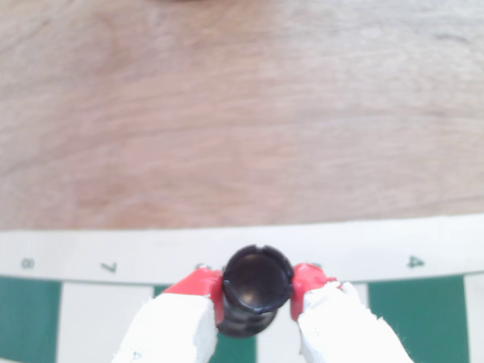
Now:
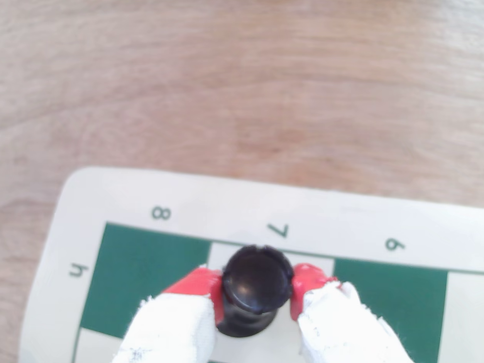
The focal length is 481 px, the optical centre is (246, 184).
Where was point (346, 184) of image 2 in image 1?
[160, 222]
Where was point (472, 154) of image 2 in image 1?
[278, 176]
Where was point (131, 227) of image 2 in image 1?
[10, 276]
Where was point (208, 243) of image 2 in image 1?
[61, 283]
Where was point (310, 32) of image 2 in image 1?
[135, 94]
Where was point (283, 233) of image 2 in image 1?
[113, 270]
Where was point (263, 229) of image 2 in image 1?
[97, 267]
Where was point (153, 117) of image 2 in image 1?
[20, 188]
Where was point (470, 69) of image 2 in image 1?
[281, 96]
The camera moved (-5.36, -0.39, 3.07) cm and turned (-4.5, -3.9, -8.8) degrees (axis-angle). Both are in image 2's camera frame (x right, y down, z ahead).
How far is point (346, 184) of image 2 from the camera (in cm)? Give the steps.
In image 1: (160, 222)
Lens distortion: small
Corrected for the turn = (160, 222) rotated by (4.5, 3.9, 8.8) degrees = (192, 173)
Disparity in x = 192 - 346 = -154 px
Pixels from centre = 192 - 246 = -54 px
Depth = (focal length * move right - pixels from centre * move ahead) / disparity = (481 * (-5.36) - (-54) * 3.07) / (-154) = (-2578.16 - (-165.78)) / (-154) = -2412.38 / (-154) = 15.7 cm
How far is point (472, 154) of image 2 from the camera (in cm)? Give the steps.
In image 1: (278, 176)
Lens distortion: too large to triangulate
Depth by eye: about 15.1 cm
